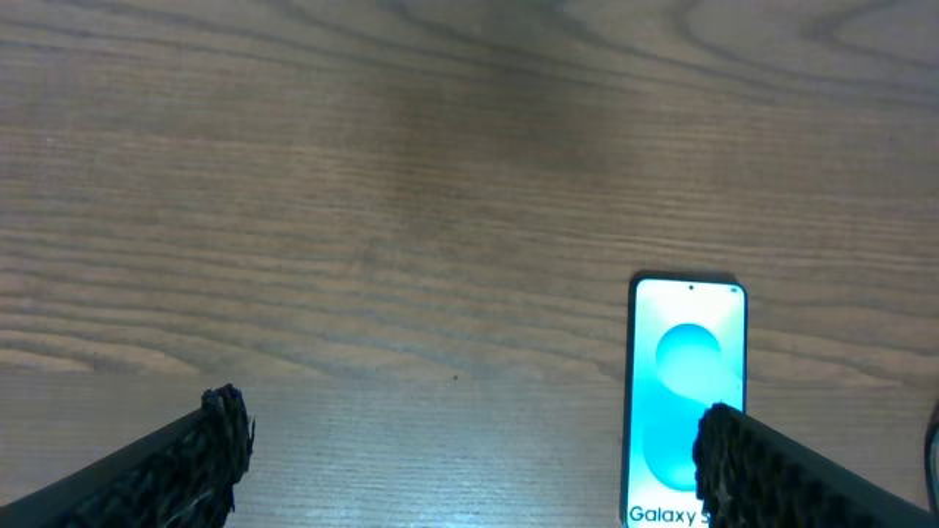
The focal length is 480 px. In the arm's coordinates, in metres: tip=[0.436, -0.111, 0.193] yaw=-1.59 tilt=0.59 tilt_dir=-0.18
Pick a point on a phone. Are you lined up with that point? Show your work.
Phone: at (685, 338)
Going straight down, the gripper lands at: (436, 358)
Offset right in the image ~ 0.155 m
Offset up in the image ~ 0.014 m
Image right, in the arm's axes = (cos(yaw), sin(yaw)) = (cos(-1.59), sin(-1.59)) = (-0.019, -1.000)
Image up, in the arm's axes = (-sin(yaw), cos(yaw)) = (1.000, -0.019)
Move = offset right * image right + offset up * image up = 0.155 * (-0.019, -1.000) + 0.014 * (1.000, -0.019) = (0.011, -0.155) m
Target = tip + move = (0.436, -0.111) + (0.011, -0.155) = (0.447, -0.266) m
Length of the move = sqrt(0.011**2 + (-0.155)**2) = 0.155 m
Lined up (within 0.02 m)? 0.155 >= 0.02, so no
